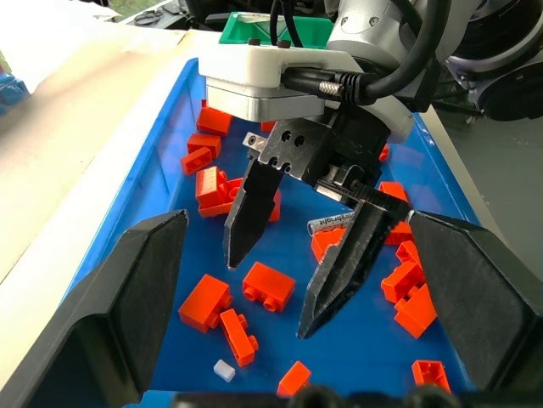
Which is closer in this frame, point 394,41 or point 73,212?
point 394,41

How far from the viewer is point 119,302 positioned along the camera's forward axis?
6.0 cm

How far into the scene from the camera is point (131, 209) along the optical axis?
0.690ft

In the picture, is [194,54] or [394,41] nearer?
[394,41]

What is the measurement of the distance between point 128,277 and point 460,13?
0.632ft

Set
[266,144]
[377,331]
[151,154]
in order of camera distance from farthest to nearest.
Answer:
[151,154] > [377,331] > [266,144]

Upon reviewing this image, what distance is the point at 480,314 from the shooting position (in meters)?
0.067

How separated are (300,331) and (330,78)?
0.115 m

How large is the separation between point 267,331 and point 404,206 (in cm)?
12.0

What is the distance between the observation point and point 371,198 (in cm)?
14.1

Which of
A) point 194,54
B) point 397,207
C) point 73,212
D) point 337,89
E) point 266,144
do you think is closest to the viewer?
point 337,89

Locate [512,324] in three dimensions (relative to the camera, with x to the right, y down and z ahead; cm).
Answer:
(4.3, 2.1, 5.9)

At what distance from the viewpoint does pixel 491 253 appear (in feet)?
0.221

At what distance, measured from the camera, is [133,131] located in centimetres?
36.8

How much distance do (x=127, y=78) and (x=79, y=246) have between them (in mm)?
297

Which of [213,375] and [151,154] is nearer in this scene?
[213,375]

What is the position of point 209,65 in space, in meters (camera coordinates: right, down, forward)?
(-0.024, -0.054, 0.127)

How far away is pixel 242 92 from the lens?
0.120 m

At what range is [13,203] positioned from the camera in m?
0.284

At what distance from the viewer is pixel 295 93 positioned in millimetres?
123

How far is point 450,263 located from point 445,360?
160 millimetres

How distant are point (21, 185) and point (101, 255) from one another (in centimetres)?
19.1

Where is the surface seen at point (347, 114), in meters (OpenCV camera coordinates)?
(0.034, -0.042, 0.152)
